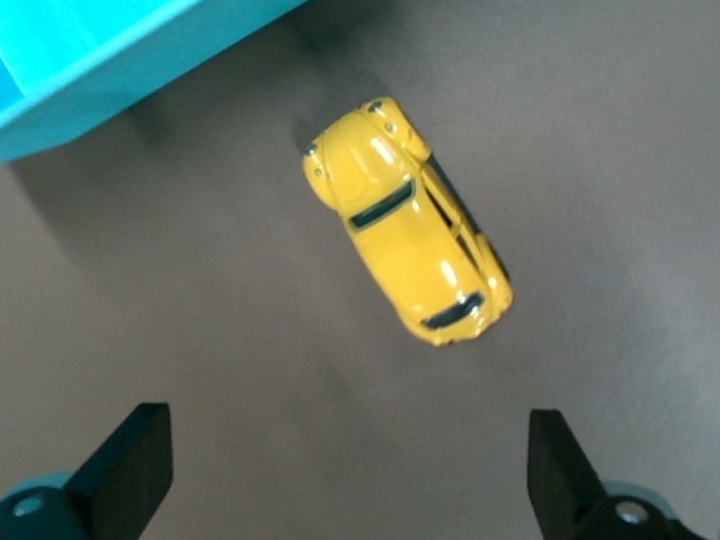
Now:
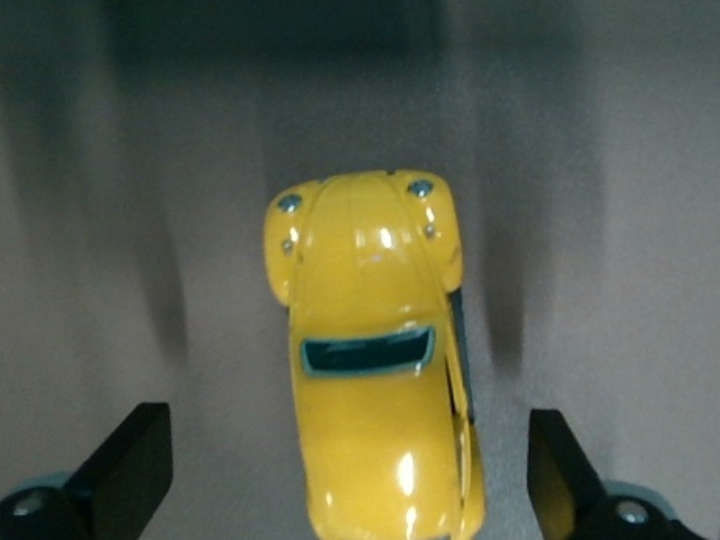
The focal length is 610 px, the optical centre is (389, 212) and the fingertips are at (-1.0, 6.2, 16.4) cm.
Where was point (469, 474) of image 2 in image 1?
[478, 252]
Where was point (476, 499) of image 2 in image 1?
[490, 264]
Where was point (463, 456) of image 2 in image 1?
[467, 242]
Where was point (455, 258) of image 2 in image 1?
[411, 136]
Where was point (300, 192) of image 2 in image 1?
[315, 141]
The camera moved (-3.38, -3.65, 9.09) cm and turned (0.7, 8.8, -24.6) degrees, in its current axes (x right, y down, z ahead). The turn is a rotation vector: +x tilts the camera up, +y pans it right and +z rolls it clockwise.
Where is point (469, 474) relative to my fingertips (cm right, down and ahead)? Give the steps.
Same point in image 1: (478, 252)
Lens distortion: small
Corrected for the turn = (478, 252) rotated by (-0.7, -8.8, 24.6) degrees = (361, 272)
Shift in y = 272 - 474 = -202 px
Pixels from centre = 272 - 212 = 60 px
Depth = (focal length · move down - pixels from centre · move ahead) / shift = (610 · (-3.65) - 60 · 9.09) / (-202) = (-2226.5 - 545.4) / (-202) = -2771.9 / (-202) = 13.7 cm
Right of the camera = (x - centre x) · depth / focal length = (469 - 389) · 13.7 / 610 = 1.8 cm
Down from the camera = (y - centre y) · depth / focal length = (474 - 212) · 13.7 / 610 = 5.9 cm
From the fingertips = (right, down, depth) - fingertips = (1.8, 5.9, 13.7) - (-1.0, 6.2, 16.4) = (2.8, -0.3, -2.7) cm
If I closed now, would that point be between the fingertips? maybe
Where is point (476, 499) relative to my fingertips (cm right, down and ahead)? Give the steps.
Same point in image 1: (490, 264)
Lens distortion: small
Corrected for the turn = (490, 264) rotated by (-0.7, -8.8, 24.6) degrees = (366, 288)
Shift in y = 288 - 499 = -211 px
Pixels from centre = 288 - 212 = 76 px
Depth = (focal length · move down - pixels from centre · move ahead) / shift = (610 · (-3.65) - 76 · 9.09) / (-211) = (-2226.5 - 690.84) / (-211) = -2917.34 / (-211) = 13.8 cm
Right of the camera = (x - centre x) · depth / focal length = (476 - 389) · 13.8 / 610 = 2.0 cm
Down from the camera = (y - centre y) · depth / focal length = (499 - 212) · 13.8 / 610 = 6.5 cm
From the fingertips = (right, down, depth) - fingertips = (2.0, 6.5, 13.8) - (-1.0, 6.2, 16.4) = (3.0, 0.3, -2.6) cm
If I closed now, would that point be between the fingertips? maybe
